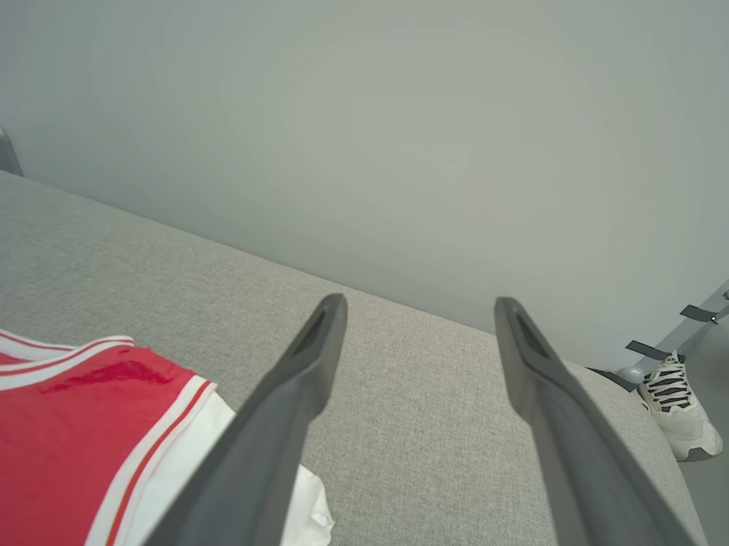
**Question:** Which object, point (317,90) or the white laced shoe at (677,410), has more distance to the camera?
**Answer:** Farther: the white laced shoe at (677,410)

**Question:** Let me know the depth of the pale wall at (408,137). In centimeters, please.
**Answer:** Close to 45.8 centimeters.

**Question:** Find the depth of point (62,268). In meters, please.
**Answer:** Close to 0.330 meters.

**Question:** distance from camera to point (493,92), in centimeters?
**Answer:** Looks like 39.5 centimeters.

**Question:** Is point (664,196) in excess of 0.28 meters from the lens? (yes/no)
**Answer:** Yes

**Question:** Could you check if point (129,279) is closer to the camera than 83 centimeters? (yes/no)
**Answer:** Yes

